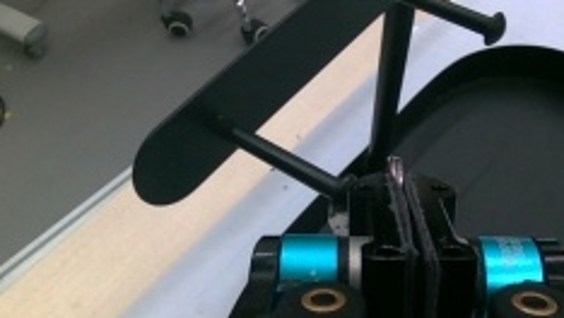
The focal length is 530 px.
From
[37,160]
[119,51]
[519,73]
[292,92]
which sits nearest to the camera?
[292,92]

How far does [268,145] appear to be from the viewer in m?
0.129

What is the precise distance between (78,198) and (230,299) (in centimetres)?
96.2

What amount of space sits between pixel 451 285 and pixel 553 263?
0.058 ft

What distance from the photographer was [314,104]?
0.369m

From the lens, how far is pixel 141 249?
0.339 metres

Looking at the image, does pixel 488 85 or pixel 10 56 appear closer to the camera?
pixel 488 85

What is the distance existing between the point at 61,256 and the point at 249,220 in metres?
0.126

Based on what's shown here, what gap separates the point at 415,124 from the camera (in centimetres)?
34.1

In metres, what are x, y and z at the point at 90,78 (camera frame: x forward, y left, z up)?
(1.357, 0.460, 0.194)

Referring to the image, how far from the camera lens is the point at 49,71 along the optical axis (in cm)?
138.7

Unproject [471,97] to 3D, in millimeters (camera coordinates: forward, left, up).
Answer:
(351, -131, 42)

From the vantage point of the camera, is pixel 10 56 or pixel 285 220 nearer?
pixel 285 220

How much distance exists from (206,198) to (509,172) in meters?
0.195

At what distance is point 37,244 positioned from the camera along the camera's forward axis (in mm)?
1117

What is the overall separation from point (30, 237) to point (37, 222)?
33 mm

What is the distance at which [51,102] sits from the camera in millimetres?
1330

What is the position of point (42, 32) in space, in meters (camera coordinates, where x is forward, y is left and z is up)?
(1.400, 0.587, 0.310)

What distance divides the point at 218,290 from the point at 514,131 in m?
0.214

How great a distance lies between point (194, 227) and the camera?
337 mm

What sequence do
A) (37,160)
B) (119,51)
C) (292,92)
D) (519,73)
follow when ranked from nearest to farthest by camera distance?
(292,92) → (519,73) → (37,160) → (119,51)

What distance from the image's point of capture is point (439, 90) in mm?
342

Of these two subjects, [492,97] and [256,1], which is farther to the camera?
[256,1]
